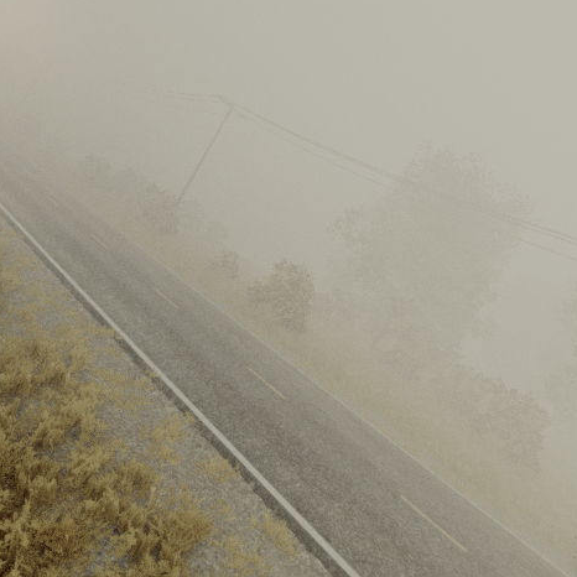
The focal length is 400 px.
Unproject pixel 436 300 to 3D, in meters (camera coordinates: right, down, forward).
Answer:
(9.71, 0.73, 25.38)

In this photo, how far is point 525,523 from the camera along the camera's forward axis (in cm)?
1326

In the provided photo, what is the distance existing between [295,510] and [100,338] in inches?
257

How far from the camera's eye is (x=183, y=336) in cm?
1319

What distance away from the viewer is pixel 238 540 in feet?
21.1

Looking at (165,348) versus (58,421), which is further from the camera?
(165,348)

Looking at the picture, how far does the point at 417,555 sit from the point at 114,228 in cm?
2315

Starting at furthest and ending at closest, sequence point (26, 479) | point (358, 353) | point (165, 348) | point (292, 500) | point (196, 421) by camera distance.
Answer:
point (358, 353)
point (165, 348)
point (196, 421)
point (292, 500)
point (26, 479)

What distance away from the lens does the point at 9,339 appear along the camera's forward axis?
8.63m

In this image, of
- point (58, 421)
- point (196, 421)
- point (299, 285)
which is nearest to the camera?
point (58, 421)

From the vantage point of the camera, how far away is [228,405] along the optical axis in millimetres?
10335

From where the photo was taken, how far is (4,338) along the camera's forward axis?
8721 mm

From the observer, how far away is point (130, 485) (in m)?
6.51

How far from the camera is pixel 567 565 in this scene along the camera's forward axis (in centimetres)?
1204

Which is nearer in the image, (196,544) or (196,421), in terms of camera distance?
(196,544)

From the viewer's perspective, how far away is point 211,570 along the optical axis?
5.95 meters

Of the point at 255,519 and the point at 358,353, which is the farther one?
the point at 358,353

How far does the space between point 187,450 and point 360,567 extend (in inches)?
150

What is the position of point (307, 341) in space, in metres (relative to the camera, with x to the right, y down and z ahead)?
(1.06, 2.66, 20.62)

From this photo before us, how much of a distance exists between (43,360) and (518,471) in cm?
1998
